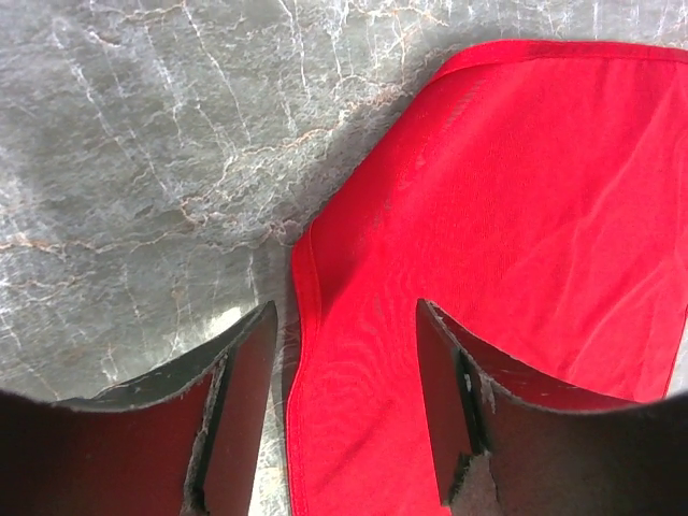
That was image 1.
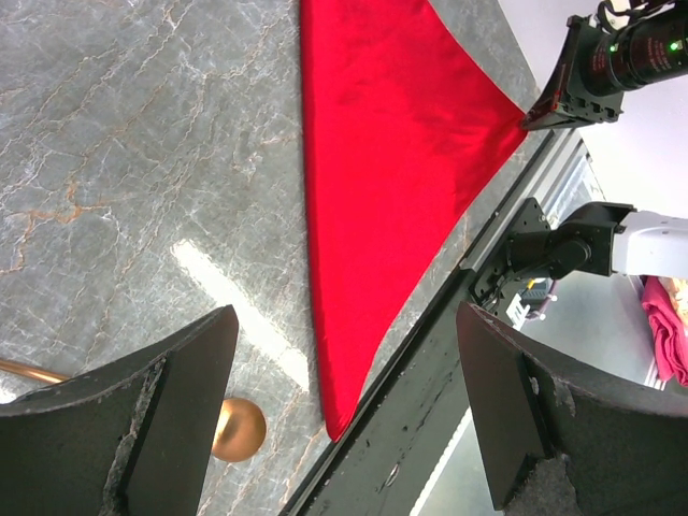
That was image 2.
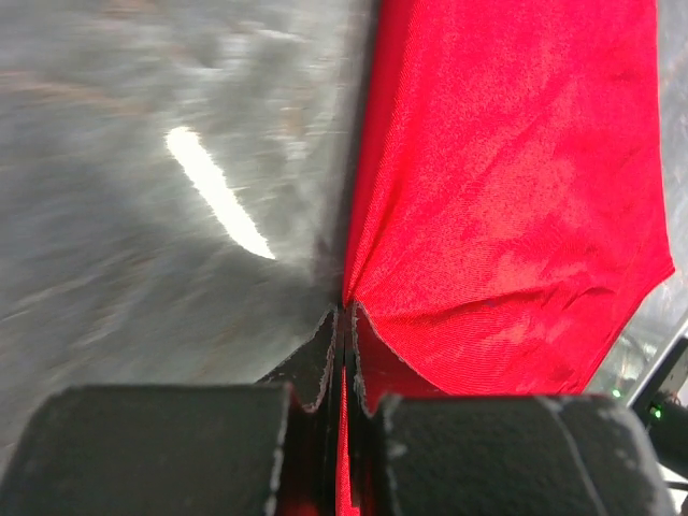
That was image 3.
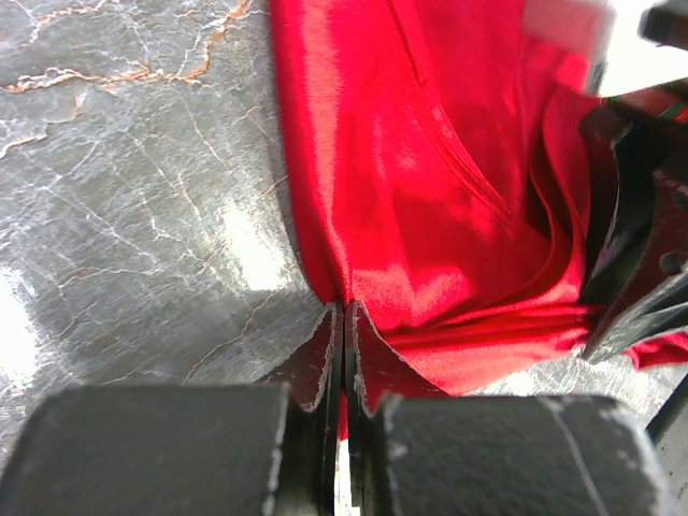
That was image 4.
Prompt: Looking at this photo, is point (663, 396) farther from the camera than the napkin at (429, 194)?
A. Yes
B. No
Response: A.

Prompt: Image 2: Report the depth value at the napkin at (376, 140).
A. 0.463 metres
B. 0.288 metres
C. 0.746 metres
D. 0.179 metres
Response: A.

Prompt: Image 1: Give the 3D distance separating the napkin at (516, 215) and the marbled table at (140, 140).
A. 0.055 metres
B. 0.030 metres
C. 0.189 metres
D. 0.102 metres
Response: C.

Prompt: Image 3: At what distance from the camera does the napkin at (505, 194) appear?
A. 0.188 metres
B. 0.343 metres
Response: A.

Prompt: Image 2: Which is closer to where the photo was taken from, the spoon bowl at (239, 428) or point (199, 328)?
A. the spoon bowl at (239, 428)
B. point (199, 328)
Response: B.

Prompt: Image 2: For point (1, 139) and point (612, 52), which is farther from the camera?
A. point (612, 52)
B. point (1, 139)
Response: A.

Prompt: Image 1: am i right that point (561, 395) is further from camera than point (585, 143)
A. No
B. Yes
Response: A.

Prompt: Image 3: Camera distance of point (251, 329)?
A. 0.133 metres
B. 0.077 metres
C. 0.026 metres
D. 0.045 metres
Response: A.

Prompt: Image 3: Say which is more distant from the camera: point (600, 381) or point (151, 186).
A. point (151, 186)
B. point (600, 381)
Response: B.

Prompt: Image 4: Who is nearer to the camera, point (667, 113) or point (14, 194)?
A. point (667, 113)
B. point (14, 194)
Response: B.

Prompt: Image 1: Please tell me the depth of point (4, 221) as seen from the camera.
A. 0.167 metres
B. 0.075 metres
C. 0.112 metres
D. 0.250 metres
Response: C.

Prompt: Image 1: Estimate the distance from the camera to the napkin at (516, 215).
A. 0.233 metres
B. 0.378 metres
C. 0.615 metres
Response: A.

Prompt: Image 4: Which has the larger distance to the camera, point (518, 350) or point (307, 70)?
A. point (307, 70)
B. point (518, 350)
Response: B.

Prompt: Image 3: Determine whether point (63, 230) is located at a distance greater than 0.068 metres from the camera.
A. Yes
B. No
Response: A.

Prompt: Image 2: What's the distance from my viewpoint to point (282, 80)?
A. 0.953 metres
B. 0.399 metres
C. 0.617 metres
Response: B.

